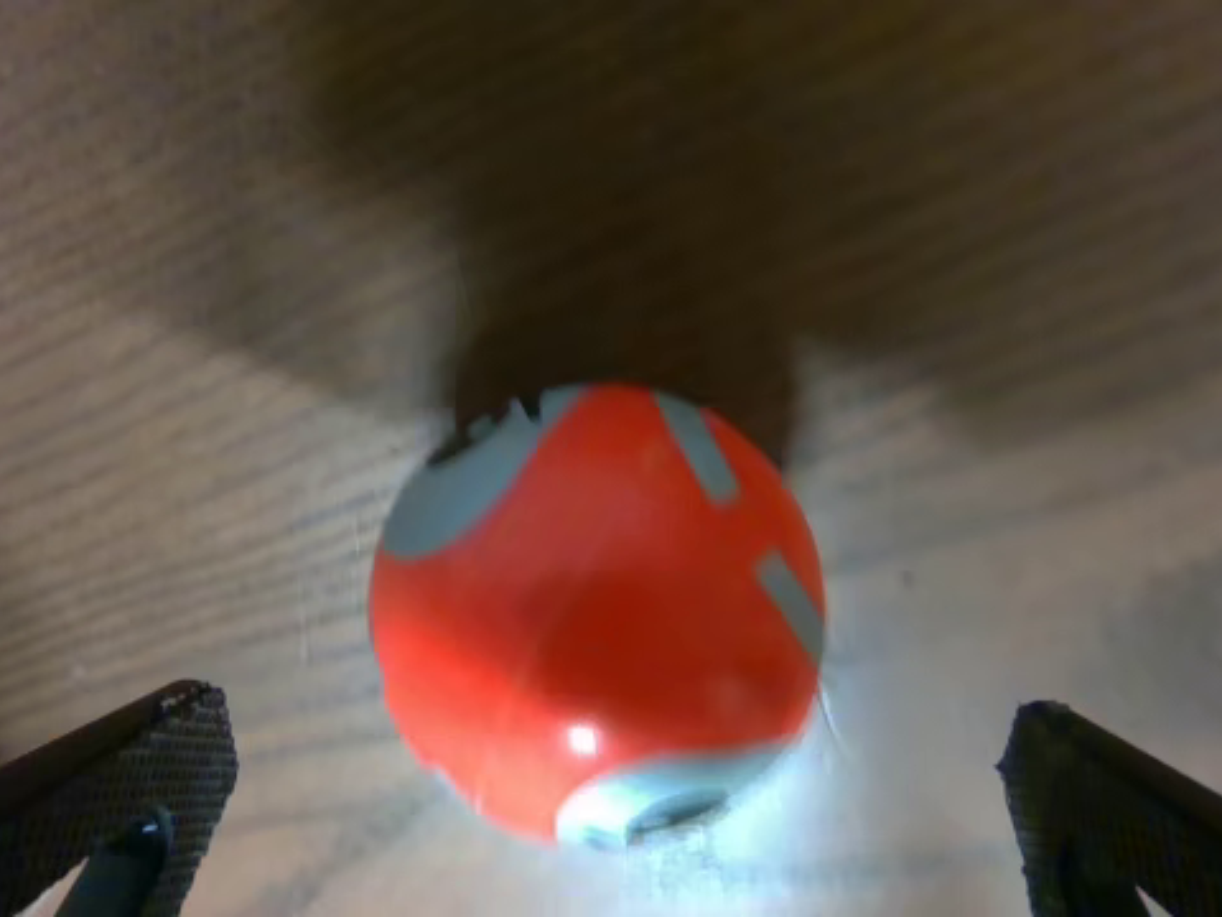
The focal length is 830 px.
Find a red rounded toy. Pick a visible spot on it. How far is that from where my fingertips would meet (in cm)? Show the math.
Where the fingertips would meet: pixel (609, 758), depth ≈ 9.5 cm
Red rounded toy: pixel (599, 574), depth ≈ 8.8 cm
Ahead = object depth − fingertip depth = 8.8 − 9.5 = -0.7 cm
Right of the fingertips ≈ -0.1 cm
Down from the fingertips ≈ -2.2 cm
Straight-line distance = √(ahead² + right² + down²) = √((-0.7)² + (-0.1)² + (-2.2)²) = 2.3 cm
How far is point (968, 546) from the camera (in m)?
0.137
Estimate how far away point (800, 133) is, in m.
0.117
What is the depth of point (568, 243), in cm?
12.4
